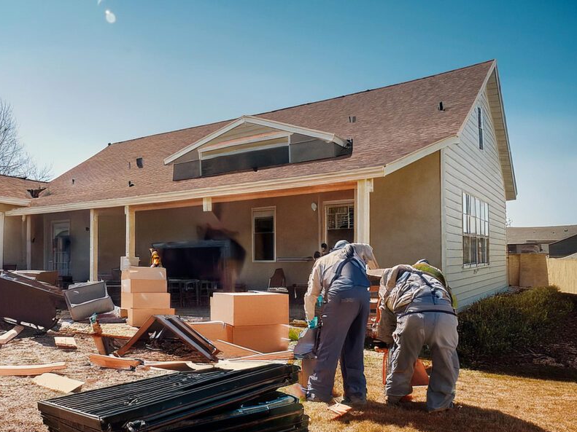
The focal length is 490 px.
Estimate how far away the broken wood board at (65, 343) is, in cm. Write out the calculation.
Opposite edges: (54, 342), (76, 343)
True size ≈ 33.4 cm
Size in pixels = √((76 - 54)² + (343 - 342)²) = 22 px
Distance from the camera = focal length · true size / size in pixels = 490 · 33.4 / 22 = 743.9 cm
